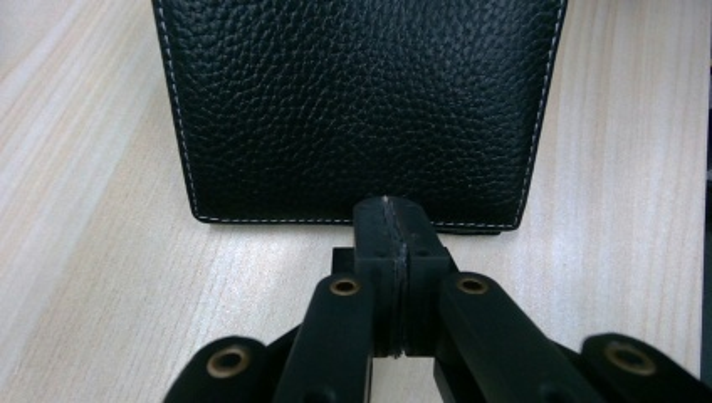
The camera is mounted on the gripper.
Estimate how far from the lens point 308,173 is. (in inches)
4.1 in
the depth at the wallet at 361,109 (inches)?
3.7 in
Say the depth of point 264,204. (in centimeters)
11.1 cm
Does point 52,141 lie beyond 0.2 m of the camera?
No
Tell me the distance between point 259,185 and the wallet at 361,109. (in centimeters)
3.9 cm
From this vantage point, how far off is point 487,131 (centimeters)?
9.6 cm
